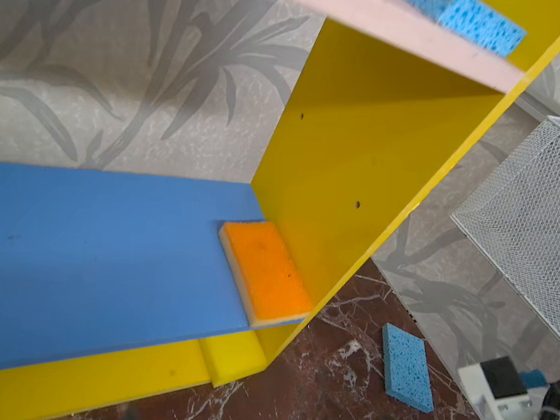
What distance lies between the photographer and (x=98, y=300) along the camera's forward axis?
0.274m

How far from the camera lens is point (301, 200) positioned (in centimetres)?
37.9

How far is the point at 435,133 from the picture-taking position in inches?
9.90

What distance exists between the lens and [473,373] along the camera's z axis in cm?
30.8

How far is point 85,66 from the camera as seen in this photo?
43.4cm

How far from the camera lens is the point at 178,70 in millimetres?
499

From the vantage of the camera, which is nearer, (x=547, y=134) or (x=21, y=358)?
(x=21, y=358)

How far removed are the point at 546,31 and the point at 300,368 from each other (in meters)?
0.430

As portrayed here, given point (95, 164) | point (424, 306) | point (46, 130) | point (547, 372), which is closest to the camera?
point (46, 130)

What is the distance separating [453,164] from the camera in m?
0.248

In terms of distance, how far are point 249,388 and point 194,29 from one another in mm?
459

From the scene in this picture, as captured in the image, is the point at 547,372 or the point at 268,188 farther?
the point at 547,372

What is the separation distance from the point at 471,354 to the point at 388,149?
55.6 centimetres

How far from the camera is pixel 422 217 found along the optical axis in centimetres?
73.5

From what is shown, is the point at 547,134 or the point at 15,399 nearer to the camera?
the point at 15,399

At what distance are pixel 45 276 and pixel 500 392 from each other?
15.83 inches

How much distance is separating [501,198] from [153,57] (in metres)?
0.599

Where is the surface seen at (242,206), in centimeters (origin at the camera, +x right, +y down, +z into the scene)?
(-5.1, -0.3, 43.9)

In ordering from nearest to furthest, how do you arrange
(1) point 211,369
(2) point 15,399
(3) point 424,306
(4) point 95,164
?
1. (2) point 15,399
2. (1) point 211,369
3. (4) point 95,164
4. (3) point 424,306

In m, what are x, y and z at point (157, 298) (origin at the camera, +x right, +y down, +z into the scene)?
(-0.115, 0.077, 0.299)

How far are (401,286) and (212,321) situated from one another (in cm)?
57.1

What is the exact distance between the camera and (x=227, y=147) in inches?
25.03

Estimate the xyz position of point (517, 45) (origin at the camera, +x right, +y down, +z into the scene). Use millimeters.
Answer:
(135, -87, 213)
